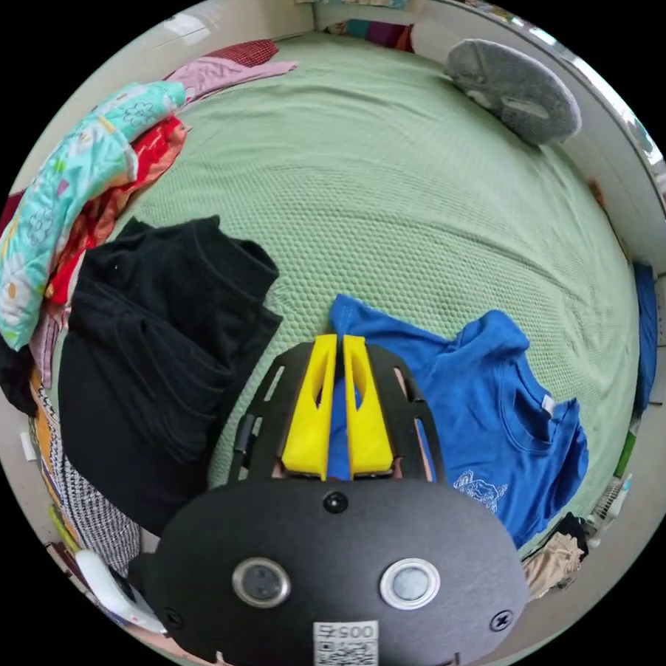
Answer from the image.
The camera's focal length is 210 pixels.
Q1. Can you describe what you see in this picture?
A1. A gripper with yellow fingers is held over a bed with a light green cover, with black clothing on the left, a blue T-shirt on the right, and other colorful fabrics around the edges.

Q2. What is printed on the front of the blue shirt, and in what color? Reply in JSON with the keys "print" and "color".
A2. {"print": "animal face", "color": "white"}

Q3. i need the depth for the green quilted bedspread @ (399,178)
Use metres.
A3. 0.196

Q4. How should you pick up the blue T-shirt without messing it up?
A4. Pinch it gently at both shoulders and lift it slowly so the fabric hangs straight.

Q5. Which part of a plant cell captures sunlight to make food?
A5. The chloroplast

